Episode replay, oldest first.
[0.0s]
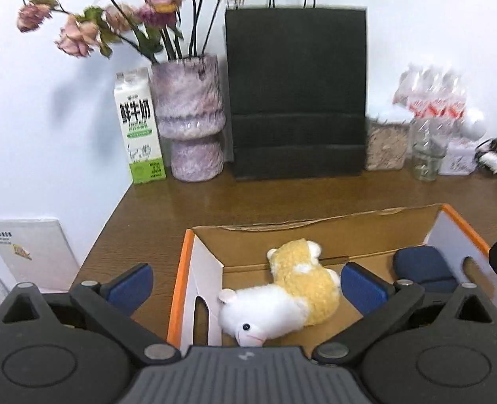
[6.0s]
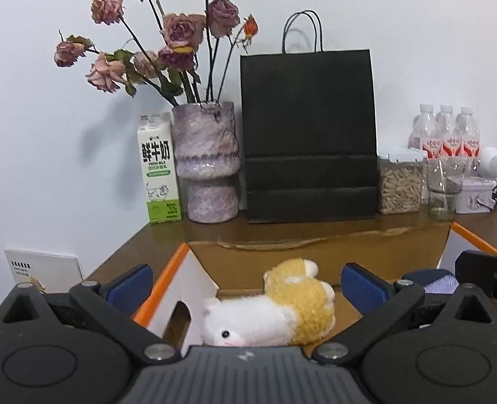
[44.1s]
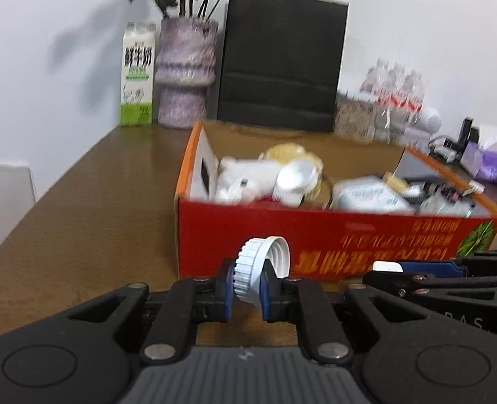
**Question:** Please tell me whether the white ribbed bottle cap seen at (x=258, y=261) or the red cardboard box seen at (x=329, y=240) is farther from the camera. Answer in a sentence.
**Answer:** Checking the white ribbed bottle cap seen at (x=258, y=261) against the red cardboard box seen at (x=329, y=240), the farther from the camera turns out to be the red cardboard box.

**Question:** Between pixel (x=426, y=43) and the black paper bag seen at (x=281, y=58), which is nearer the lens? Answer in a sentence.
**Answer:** Between the black paper bag seen at (x=281, y=58) and pixel (x=426, y=43), the one that comes first in depth is the black paper bag seen at (x=281, y=58).

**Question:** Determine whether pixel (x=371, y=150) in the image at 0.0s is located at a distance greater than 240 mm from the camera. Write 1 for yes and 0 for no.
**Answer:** 1

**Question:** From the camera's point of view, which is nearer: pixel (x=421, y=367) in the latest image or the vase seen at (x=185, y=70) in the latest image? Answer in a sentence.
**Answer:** Between pixel (x=421, y=367) in the latest image and the vase seen at (x=185, y=70) in the latest image, the one more in the foreground is pixel (x=421, y=367) in the latest image.

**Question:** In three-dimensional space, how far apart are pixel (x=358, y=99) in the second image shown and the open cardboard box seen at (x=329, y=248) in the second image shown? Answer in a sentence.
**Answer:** The direct distance between pixel (x=358, y=99) in the second image shown and the open cardboard box seen at (x=329, y=248) in the second image shown works out to 314 mm.

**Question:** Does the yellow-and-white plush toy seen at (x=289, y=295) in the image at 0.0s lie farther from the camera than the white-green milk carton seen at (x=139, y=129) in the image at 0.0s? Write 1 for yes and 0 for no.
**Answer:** 0

